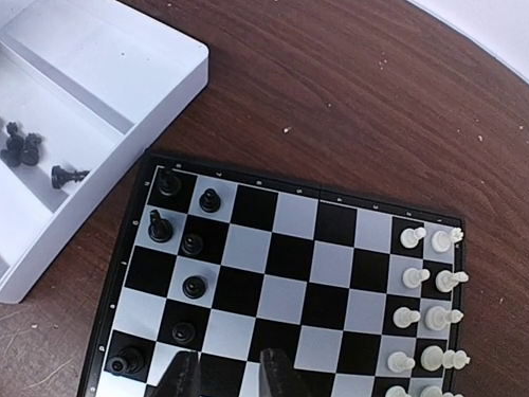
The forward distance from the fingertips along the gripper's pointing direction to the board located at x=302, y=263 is 14.2 centimeters.
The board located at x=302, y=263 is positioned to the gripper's right.
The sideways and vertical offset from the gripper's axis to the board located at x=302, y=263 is 5.4 centimeters right and 7.1 centimeters down.
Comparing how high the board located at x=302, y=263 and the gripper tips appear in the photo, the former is higher.
